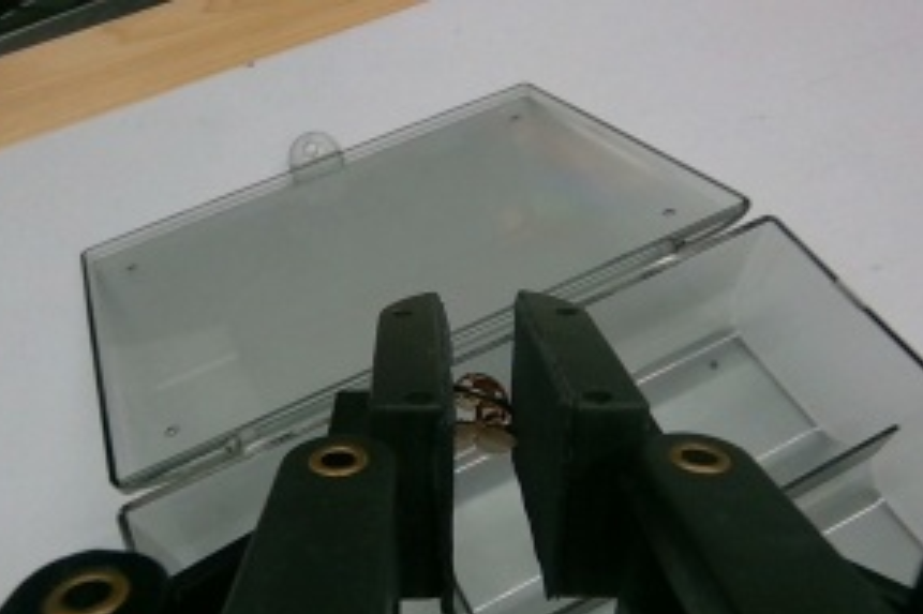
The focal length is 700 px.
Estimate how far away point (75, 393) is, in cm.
22.6
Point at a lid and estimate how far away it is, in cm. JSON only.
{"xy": [387, 258], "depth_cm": 24.4}
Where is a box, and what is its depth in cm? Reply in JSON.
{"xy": [776, 368], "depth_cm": 20.8}
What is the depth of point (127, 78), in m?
0.330
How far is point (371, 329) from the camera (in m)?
0.228
